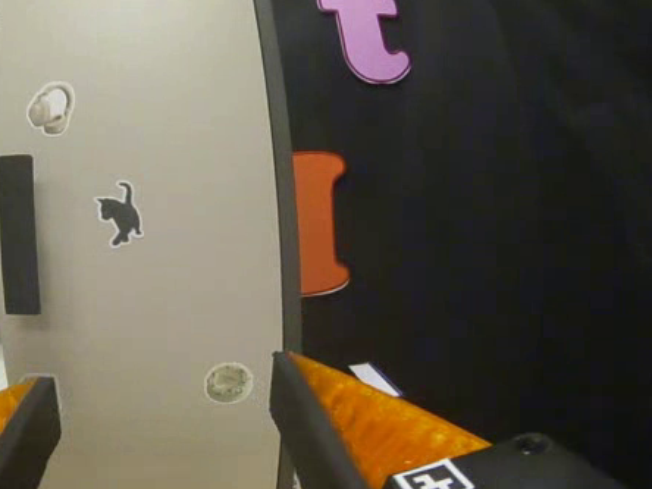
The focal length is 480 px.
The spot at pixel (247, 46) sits 38.8 cm from the camera.
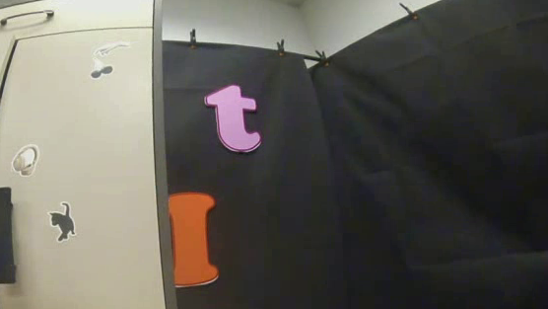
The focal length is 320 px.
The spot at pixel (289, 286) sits 99.0 cm from the camera.
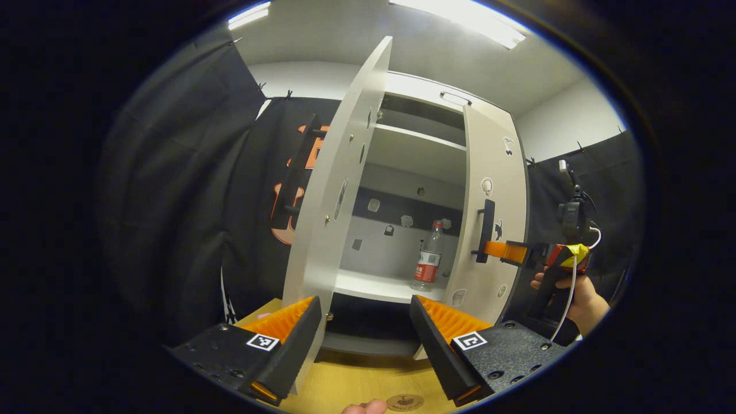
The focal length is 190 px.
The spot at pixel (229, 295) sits 61.7 cm from the camera.
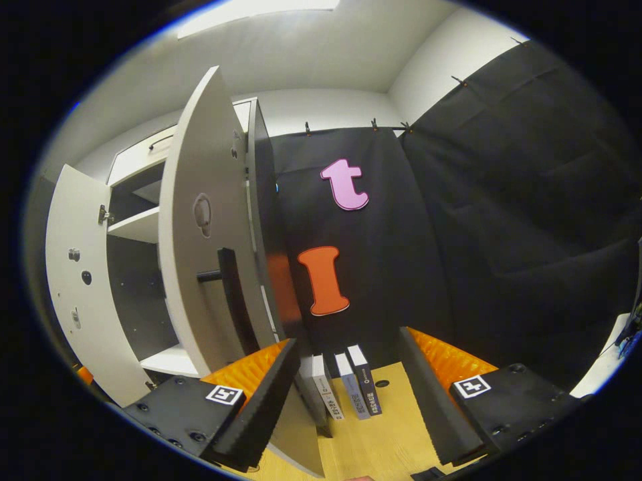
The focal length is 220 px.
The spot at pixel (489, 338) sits 63.0 cm from the camera.
